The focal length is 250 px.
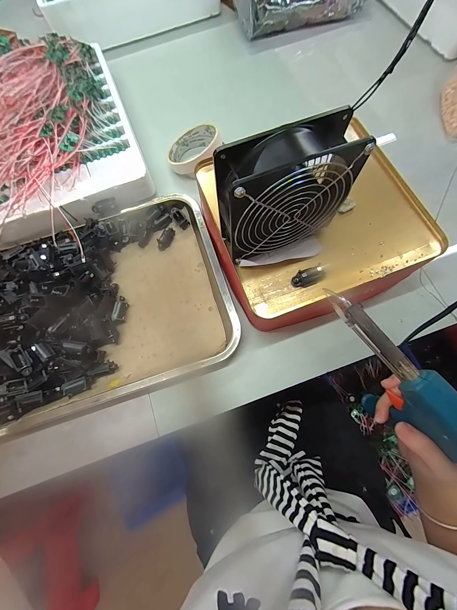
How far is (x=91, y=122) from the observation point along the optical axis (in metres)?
0.389

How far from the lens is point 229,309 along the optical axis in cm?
31.9

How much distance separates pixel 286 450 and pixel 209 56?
0.764 meters

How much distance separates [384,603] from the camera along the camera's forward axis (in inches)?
7.52

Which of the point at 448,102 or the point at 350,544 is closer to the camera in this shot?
the point at 350,544

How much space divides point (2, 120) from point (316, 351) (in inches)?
21.58

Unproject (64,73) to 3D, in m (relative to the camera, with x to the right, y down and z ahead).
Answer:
(-0.265, -0.373, 0.399)

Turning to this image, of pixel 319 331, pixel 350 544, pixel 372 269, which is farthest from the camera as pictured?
pixel 319 331

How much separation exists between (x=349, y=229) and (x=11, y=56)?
0.593 m

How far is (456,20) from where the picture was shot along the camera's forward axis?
1.328 ft

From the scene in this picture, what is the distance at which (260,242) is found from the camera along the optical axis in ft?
0.853

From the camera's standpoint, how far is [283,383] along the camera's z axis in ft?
1.075

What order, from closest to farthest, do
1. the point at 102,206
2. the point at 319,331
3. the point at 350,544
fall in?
the point at 350,544 → the point at 319,331 → the point at 102,206

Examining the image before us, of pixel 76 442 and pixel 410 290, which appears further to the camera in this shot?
pixel 410 290

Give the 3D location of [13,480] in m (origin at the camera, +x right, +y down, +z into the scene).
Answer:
(-0.244, 0.199, 0.279)

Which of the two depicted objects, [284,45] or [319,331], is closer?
[319,331]

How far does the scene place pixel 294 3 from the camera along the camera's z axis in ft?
1.508

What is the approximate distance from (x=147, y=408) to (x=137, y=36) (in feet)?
2.325

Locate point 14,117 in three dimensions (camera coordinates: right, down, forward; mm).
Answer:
(-315, -277, 363)

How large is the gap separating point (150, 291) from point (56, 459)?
22.9cm

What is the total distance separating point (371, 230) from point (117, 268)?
0.341 m

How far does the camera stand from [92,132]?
387mm

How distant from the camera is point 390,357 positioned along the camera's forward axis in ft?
0.719
